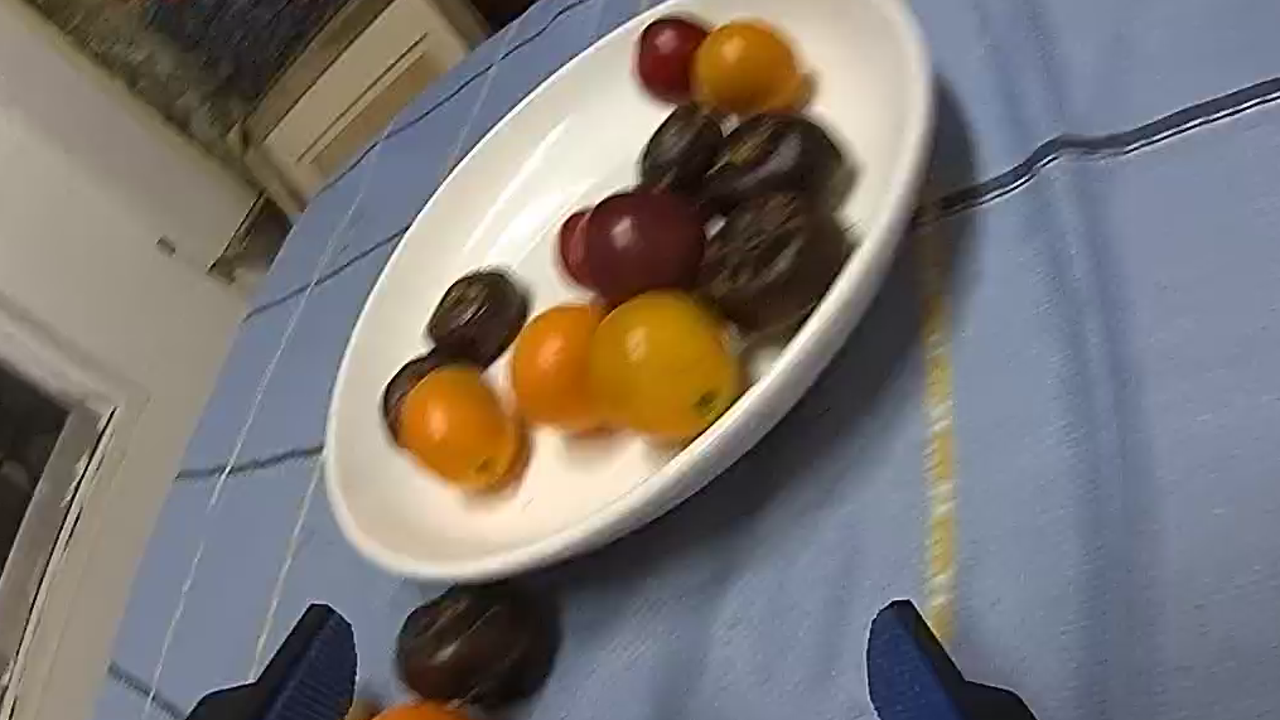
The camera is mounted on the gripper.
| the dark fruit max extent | 4.6 centimeters. |
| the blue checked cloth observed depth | 12.3 centimeters. |
